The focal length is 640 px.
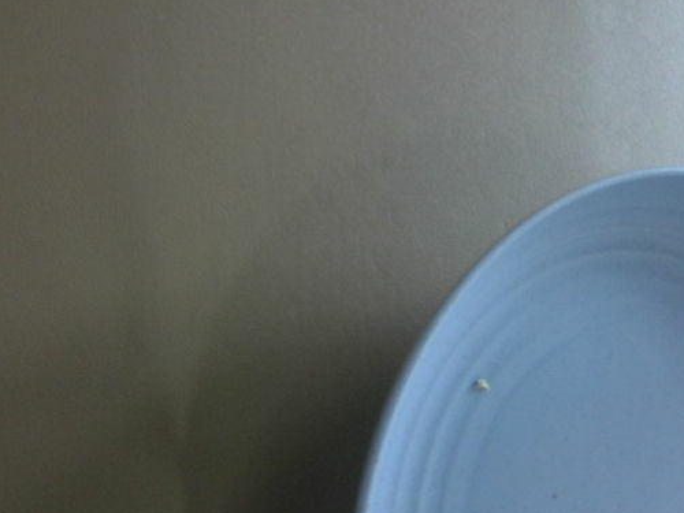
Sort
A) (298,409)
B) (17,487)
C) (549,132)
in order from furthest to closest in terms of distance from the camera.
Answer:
(549,132) > (298,409) > (17,487)

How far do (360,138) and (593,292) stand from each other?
0.091 metres

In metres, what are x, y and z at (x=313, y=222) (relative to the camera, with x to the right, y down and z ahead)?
(-0.009, -0.011, 0.212)

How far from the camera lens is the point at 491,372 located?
0.632 ft

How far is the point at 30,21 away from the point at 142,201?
0.203 ft

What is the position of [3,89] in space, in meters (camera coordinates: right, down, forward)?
(-0.097, -0.048, 0.178)

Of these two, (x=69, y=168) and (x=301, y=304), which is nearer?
(x=69, y=168)

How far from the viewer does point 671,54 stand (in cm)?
28.6

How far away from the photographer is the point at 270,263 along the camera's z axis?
0.671ft

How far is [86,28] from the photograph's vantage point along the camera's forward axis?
0.189 metres

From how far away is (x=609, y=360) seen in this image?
211 millimetres

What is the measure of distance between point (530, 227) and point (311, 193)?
0.072 meters

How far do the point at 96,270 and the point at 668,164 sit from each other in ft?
0.770

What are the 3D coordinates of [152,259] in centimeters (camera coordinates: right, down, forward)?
(-5.7, 0.1, 19.0)

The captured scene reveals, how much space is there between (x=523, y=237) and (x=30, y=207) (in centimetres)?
14.0

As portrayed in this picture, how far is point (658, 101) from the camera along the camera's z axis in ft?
0.918

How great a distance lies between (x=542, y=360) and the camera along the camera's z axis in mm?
202

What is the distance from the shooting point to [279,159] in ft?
0.687

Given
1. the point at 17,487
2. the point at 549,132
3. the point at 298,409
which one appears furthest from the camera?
the point at 549,132

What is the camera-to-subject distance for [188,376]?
0.190 metres

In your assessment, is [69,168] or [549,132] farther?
[549,132]

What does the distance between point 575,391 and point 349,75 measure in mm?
129
